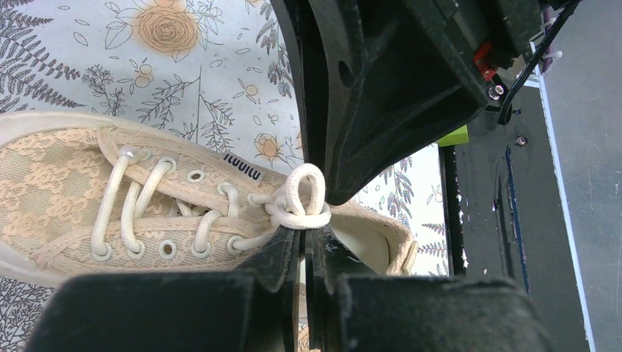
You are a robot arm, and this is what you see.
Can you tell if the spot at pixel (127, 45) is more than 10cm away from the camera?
yes

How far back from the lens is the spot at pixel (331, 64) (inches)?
3.9in.

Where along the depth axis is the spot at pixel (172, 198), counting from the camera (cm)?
It's about 15.5cm away.

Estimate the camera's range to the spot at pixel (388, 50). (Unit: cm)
Maybe 9.3cm.

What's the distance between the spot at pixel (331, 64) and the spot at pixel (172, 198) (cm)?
Estimated: 10.4cm.

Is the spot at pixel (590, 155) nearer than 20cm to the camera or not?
no

